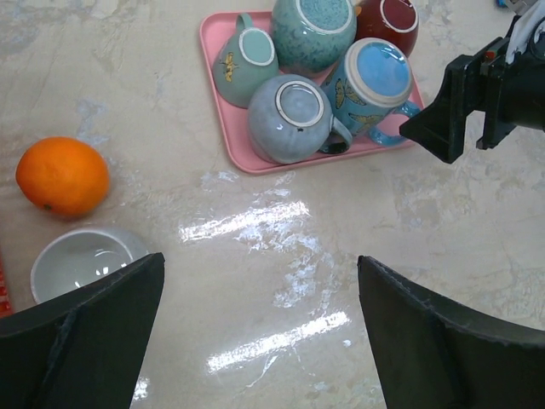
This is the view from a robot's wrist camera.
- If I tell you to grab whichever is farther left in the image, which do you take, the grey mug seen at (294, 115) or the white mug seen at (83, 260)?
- The white mug.
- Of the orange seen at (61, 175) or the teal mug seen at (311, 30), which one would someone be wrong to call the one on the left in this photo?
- The teal mug.
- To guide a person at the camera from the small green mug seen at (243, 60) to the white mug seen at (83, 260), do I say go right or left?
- Left.
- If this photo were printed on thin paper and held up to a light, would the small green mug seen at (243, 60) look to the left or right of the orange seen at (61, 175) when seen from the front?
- Right.
